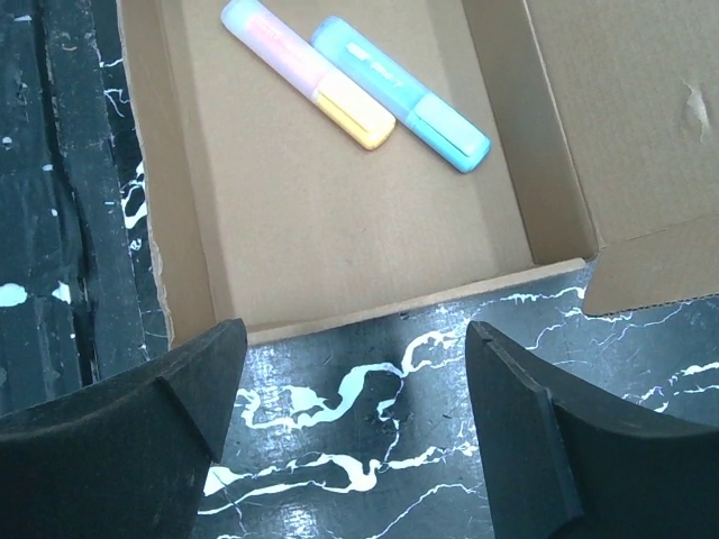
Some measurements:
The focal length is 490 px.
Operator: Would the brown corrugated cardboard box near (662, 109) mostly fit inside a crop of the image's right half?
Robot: Yes
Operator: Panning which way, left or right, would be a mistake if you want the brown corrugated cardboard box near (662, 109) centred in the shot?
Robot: Left
